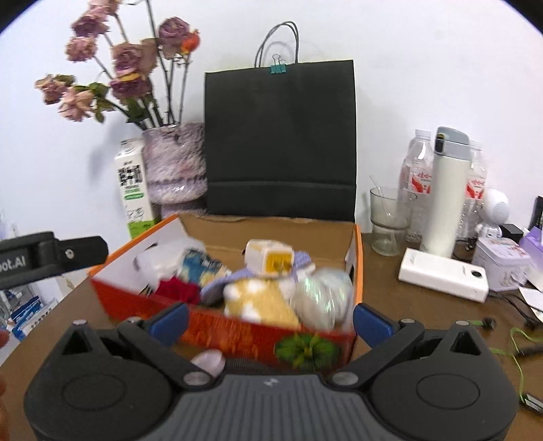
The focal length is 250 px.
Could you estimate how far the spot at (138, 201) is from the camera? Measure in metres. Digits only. 0.487
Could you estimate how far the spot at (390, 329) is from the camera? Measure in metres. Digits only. 0.094
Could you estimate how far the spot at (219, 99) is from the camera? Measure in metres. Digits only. 0.366
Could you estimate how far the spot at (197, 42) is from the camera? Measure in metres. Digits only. 0.239
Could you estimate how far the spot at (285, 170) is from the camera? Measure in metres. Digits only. 0.398
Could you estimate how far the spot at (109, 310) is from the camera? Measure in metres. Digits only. 0.286
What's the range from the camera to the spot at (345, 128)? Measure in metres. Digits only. 0.337
